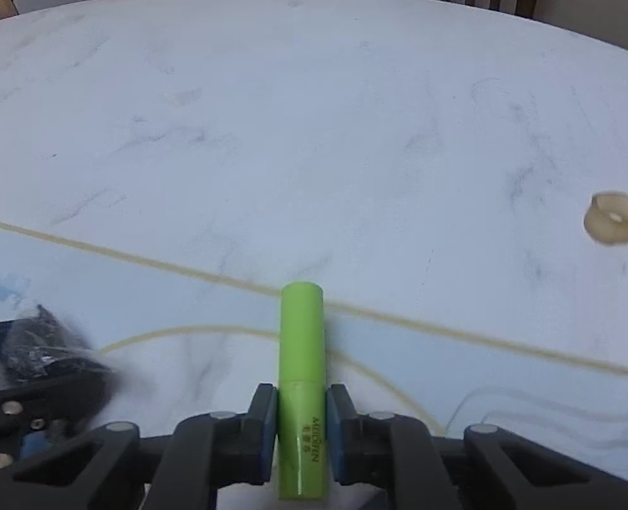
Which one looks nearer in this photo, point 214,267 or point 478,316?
point 478,316

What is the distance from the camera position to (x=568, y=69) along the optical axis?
11.59 inches

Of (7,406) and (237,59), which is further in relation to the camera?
(237,59)

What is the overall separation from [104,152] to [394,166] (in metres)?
0.187

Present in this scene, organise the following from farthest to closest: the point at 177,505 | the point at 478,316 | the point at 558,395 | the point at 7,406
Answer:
the point at 478,316, the point at 558,395, the point at 7,406, the point at 177,505

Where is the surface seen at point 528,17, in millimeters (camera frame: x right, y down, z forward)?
(444, -499, 819)

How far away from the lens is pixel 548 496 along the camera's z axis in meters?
0.059

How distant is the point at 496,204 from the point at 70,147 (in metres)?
0.279

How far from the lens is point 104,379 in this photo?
0.188 m

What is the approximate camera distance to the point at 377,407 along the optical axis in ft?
0.593

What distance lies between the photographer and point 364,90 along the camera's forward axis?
0.956ft

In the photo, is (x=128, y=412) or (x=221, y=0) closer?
(x=128, y=412)

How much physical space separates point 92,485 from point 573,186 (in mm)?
260

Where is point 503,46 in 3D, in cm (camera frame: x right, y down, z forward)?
(14.4, -16.0, 31.3)

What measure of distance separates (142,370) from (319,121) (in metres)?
0.174

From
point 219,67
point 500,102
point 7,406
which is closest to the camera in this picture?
point 7,406

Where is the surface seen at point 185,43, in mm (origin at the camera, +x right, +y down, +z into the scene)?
(-105, -177, 354)

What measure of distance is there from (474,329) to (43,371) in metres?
0.188

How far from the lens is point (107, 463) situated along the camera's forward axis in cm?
7.1

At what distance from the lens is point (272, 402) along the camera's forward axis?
12.9 centimetres

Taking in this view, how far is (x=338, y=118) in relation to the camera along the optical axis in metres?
0.278

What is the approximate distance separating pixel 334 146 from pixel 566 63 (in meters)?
0.201

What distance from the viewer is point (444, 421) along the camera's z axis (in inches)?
6.88
